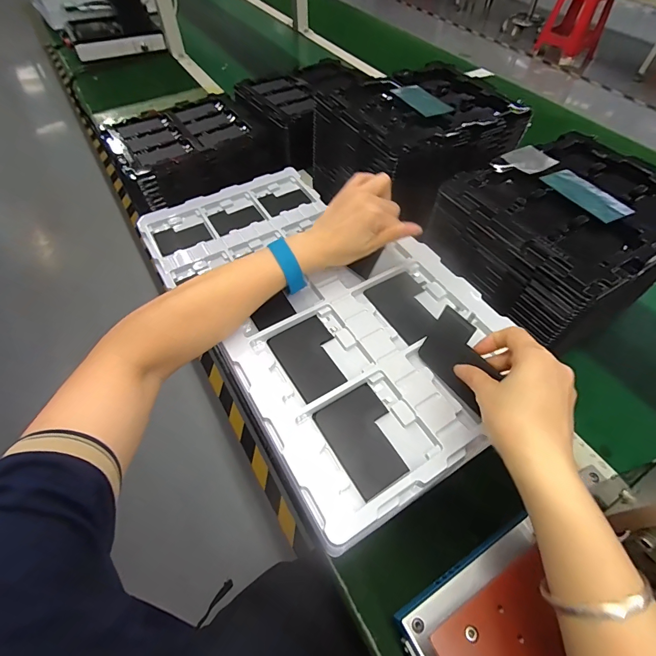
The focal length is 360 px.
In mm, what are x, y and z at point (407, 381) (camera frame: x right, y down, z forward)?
(78, 53, 357)

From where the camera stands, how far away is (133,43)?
3.489 ft

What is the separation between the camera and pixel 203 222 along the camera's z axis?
65.5cm

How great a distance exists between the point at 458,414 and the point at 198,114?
775mm

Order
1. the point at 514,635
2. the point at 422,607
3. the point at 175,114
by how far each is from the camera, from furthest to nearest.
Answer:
the point at 175,114
the point at 422,607
the point at 514,635

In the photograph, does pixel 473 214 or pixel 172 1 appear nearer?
pixel 473 214

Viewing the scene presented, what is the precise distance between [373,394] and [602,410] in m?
0.346

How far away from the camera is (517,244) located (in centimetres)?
39.2

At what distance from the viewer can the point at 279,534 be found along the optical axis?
996mm

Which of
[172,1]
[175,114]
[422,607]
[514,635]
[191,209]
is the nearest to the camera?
[514,635]

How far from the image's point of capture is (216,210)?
67.2 centimetres

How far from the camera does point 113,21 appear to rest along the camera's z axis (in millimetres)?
1051

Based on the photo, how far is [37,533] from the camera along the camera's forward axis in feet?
0.668

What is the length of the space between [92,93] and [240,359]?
1.135 m

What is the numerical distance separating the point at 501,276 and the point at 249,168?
0.521 metres

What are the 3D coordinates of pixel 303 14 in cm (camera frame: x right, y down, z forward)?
(-8.3, -104.8, 121.0)

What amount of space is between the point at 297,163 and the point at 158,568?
2.857 ft

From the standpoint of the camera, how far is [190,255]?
0.604 m

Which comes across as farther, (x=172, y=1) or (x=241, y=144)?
(x=172, y=1)

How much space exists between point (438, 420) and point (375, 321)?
0.122 metres

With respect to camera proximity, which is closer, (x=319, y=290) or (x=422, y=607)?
(x=422, y=607)

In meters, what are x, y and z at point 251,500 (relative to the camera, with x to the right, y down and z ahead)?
(-0.213, 0.479, 1.006)

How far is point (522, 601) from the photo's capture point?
10.65 inches
